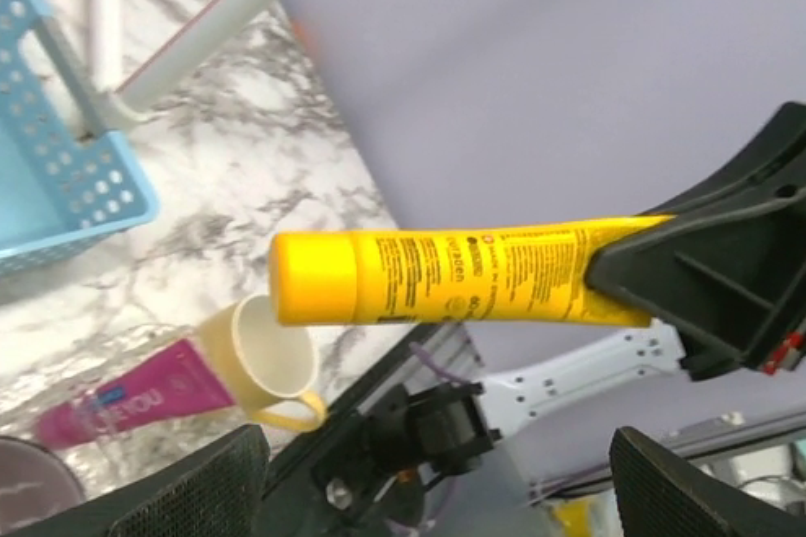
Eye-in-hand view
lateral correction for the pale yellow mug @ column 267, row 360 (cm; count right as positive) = -15.3
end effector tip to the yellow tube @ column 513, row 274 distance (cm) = 8.1
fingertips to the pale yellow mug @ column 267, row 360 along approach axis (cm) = 24.8
